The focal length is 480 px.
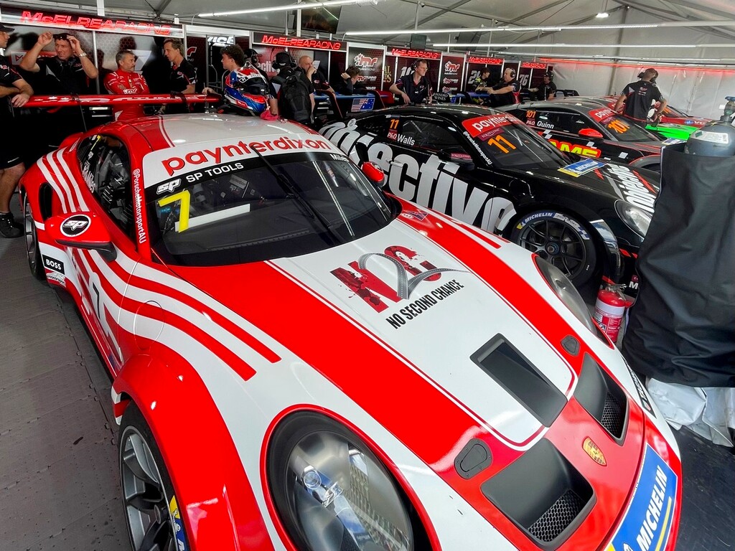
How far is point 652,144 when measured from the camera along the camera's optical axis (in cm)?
592

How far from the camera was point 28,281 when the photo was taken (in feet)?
10.6

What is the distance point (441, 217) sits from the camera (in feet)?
7.79

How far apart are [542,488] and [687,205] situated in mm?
1446

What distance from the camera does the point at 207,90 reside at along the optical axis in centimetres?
579

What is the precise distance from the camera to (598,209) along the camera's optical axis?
3.16 meters

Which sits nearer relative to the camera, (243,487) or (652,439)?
(243,487)

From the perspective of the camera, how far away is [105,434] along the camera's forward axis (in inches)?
78.9

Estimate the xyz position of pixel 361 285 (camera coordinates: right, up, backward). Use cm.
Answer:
(-2, -4, -163)

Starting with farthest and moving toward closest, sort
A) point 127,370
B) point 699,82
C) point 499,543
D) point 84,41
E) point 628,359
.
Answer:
point 699,82
point 84,41
point 628,359
point 127,370
point 499,543

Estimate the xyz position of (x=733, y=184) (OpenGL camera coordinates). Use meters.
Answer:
(1.44, 0.36, -1.87)

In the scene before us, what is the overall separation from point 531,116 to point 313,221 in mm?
5539

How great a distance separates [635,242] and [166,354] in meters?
2.85

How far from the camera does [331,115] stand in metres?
7.75

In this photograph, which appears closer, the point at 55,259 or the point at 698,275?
the point at 698,275

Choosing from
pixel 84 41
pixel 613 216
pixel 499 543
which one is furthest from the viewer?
pixel 84 41

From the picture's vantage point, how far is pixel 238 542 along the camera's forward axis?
111cm

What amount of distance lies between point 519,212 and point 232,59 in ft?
10.6

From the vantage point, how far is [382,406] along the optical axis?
1.18m

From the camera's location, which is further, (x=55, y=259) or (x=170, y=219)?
(x=55, y=259)

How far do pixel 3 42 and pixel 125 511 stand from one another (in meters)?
4.03

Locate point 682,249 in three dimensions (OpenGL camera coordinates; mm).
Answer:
(1346, 112, -2037)

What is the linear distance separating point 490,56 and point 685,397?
1714 centimetres
